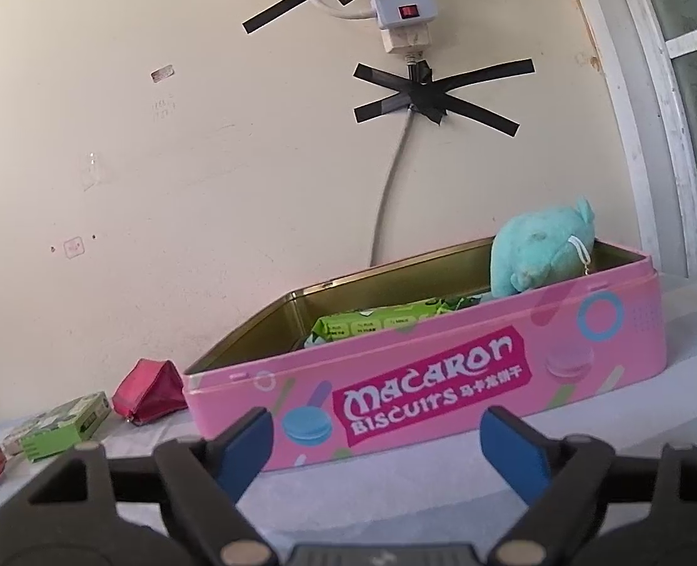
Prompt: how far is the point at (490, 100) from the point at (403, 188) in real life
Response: About 15.8 centimetres

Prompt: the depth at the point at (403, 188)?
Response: About 55.3 centimetres

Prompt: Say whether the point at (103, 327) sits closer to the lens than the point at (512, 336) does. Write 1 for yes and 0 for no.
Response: 0

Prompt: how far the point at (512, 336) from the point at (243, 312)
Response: About 40.9 centimetres

